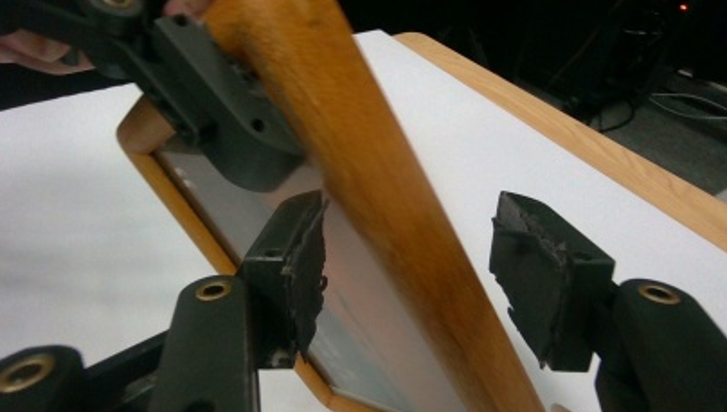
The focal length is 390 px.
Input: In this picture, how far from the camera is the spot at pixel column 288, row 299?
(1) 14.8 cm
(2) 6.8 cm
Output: (2) 6.8 cm
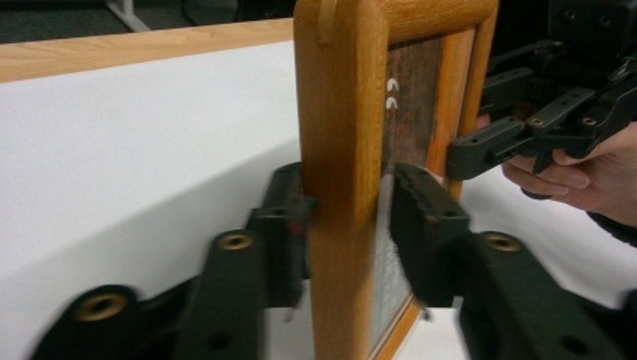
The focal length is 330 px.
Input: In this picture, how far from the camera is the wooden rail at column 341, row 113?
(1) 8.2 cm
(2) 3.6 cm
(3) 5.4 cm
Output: (1) 8.2 cm
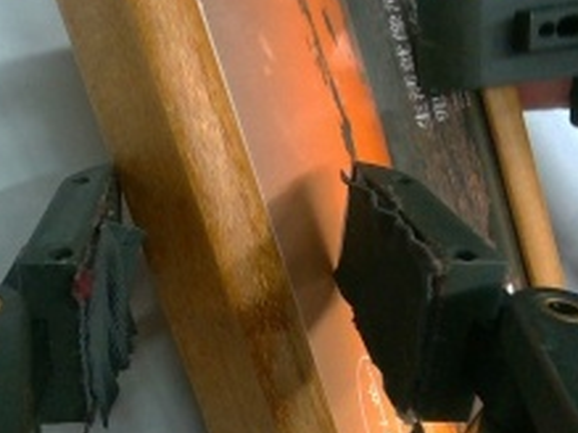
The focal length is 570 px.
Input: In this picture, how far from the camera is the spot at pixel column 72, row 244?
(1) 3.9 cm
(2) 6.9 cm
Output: (2) 6.9 cm
